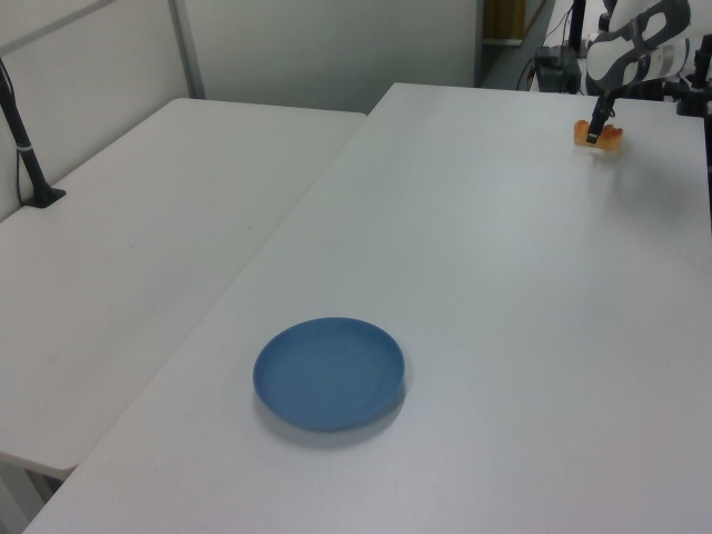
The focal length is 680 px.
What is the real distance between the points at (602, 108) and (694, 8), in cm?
39.2
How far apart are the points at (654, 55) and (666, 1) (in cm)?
15.5
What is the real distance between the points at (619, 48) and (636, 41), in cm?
4.4
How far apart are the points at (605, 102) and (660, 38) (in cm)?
33.3
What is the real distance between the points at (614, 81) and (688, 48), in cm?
14.8
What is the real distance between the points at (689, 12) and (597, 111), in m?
0.380
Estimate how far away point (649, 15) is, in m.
1.108
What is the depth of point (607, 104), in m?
1.429
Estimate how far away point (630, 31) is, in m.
1.154
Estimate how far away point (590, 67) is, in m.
1.257
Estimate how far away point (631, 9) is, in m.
1.253
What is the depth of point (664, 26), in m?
1.083
